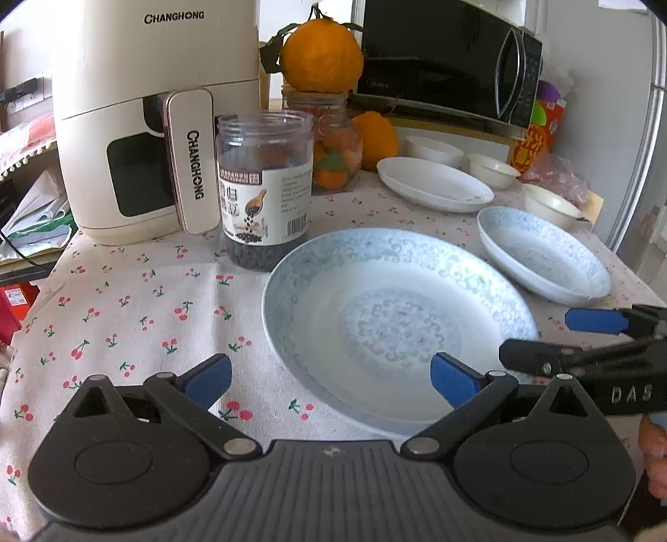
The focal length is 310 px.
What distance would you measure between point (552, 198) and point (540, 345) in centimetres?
44.0

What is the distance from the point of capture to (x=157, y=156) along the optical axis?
0.729 ft

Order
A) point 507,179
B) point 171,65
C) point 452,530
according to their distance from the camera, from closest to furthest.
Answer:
point 452,530 < point 171,65 < point 507,179

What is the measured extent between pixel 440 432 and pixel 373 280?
0.175 m

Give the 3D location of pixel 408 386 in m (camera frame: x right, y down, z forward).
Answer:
(0.044, 0.058, 0.166)

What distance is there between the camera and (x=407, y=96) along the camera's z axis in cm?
46.5

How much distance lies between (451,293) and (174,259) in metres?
0.236

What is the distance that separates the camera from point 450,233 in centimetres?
32.8

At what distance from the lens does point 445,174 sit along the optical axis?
1.507 ft

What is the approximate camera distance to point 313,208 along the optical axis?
1.112 ft

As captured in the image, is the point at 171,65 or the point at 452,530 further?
the point at 171,65

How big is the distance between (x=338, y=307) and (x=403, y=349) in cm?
5.3

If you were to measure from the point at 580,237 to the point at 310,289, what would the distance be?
47.2 cm

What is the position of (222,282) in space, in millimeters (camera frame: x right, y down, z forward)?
(-83, -1, 230)

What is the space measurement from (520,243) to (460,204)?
0.286 feet

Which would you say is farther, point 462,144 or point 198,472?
point 462,144

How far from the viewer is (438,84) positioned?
463 mm

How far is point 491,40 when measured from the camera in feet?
1.368

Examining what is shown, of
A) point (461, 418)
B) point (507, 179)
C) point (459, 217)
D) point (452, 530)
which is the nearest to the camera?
point (452, 530)

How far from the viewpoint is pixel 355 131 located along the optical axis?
0.376 meters

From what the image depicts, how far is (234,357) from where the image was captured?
17.9 centimetres

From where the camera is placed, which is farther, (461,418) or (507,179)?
(507,179)

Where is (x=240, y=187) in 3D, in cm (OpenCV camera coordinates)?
(-6.2, -6.7, 20.3)
